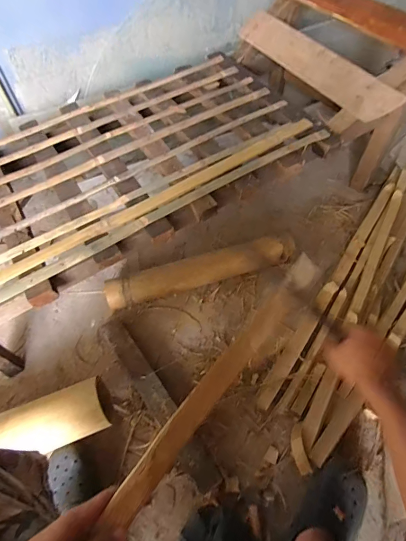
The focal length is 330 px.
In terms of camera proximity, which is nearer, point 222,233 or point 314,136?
point 314,136

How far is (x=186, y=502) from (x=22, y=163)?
38.80 inches

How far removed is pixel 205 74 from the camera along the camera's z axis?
3.705 feet

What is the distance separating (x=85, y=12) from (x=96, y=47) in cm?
10.8

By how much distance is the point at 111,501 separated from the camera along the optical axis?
360 millimetres

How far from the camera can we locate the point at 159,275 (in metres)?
1.013

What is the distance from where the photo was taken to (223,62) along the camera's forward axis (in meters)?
1.168

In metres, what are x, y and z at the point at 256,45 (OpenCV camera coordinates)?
(0.183, -0.767, 1.135)

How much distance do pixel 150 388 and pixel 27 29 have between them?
4.156ft

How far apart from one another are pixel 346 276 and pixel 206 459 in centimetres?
65.5

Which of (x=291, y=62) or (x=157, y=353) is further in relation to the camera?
(x=291, y=62)

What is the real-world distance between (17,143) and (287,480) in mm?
1164

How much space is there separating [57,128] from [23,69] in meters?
0.377

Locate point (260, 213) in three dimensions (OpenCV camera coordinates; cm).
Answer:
(21.1, -21.0, 121.8)

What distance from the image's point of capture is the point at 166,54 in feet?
4.332

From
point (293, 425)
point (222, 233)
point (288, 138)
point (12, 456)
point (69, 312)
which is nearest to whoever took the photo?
point (12, 456)

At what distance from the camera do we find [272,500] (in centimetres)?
74.4

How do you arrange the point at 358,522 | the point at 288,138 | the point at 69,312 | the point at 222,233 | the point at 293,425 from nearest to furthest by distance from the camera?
the point at 358,522, the point at 293,425, the point at 288,138, the point at 69,312, the point at 222,233

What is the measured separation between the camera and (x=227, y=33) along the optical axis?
1.359m

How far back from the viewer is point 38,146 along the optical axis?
0.987 meters

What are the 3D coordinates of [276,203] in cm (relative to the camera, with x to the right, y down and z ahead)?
(27.3, -25.0, 123.7)

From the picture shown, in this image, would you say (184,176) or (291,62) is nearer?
(184,176)

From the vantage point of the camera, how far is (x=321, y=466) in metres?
0.751
